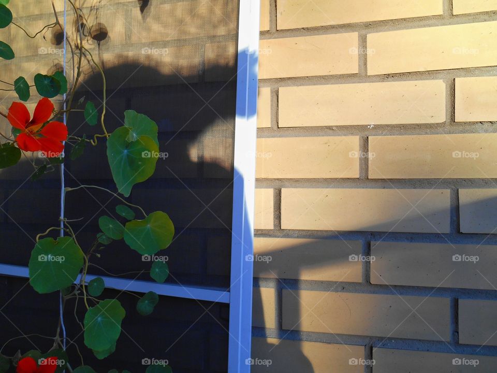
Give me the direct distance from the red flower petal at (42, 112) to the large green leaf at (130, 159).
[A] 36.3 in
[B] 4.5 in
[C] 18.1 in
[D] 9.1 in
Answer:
[B] 4.5 in
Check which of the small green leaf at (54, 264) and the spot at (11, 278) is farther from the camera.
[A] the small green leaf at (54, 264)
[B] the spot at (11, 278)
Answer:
[B] the spot at (11, 278)
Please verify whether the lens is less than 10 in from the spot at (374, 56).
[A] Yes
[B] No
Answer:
[B] No
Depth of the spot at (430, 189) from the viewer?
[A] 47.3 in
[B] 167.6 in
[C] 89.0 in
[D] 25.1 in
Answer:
[D] 25.1 in
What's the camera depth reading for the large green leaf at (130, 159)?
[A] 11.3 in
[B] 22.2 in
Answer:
[B] 22.2 in
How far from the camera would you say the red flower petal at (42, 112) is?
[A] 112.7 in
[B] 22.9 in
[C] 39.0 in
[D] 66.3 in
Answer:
[B] 22.9 in
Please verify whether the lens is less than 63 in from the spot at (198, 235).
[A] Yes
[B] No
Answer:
[A] Yes
